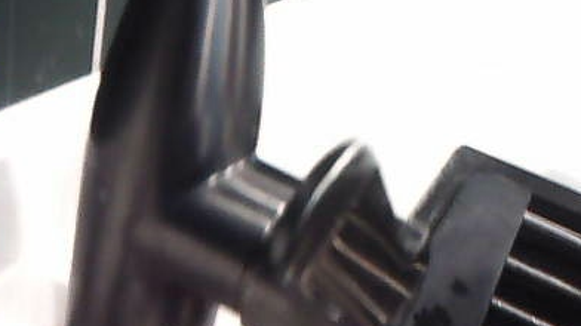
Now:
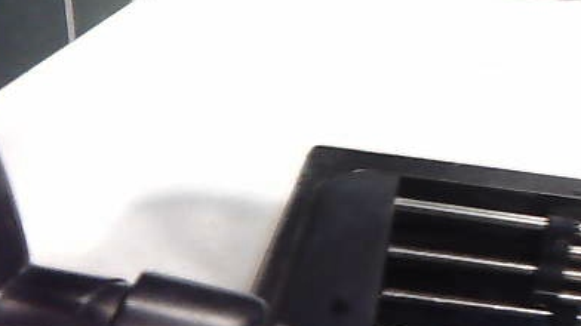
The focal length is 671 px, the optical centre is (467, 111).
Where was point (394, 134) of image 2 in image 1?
[535, 154]
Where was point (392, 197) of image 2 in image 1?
[522, 209]
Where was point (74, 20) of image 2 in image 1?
out of view
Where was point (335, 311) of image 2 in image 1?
[454, 291]
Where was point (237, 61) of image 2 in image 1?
[410, 54]
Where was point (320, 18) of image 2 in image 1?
[488, 35]
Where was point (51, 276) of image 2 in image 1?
[272, 168]
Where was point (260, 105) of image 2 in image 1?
[421, 97]
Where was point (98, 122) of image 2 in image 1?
[292, 73]
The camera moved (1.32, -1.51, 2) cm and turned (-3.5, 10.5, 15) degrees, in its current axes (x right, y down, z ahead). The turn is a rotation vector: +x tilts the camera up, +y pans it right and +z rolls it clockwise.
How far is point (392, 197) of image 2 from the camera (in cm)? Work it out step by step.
Match in image 1: (522, 209)
Lens distortion: small
With the camera's turn undone = (522, 209) rotated by (3.5, -10.5, -15) degrees = (418, 166)
Disparity in y = 166 - 197 = -31 px
Pixels from centre = 166 - 111 = 55 px
Depth = (focal length · move down - pixels from centre · move ahead) / disparity = (671 · (-1.51) - 55 · 2) / (-31) = (-1013.21 - 110) / (-31) = -1123.21 / (-31) = 36.2 cm
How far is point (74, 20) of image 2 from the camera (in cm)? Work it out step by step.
Match in image 1: out of view, so can't triangulate
Depth by eye ≈ 35.0 cm
